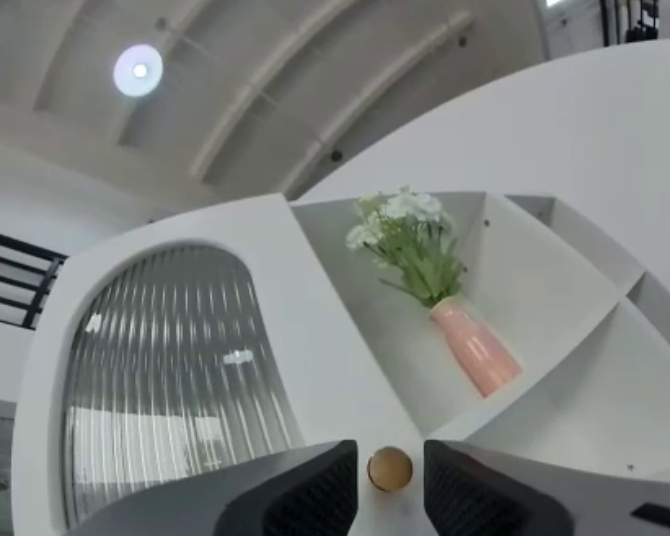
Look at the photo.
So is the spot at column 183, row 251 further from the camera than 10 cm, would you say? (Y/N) Y
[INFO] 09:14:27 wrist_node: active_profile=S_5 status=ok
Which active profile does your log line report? The log line reports the active profile as S_5.
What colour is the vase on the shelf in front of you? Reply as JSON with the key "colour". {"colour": "pink"}
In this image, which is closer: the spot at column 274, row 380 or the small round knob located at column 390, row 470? The small round knob located at column 390, row 470 is closer to the camera.
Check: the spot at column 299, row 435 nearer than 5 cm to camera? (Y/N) N
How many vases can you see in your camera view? There is one vase in view.
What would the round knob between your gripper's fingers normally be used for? It is normally used for pulling a door or drawer open and closed.
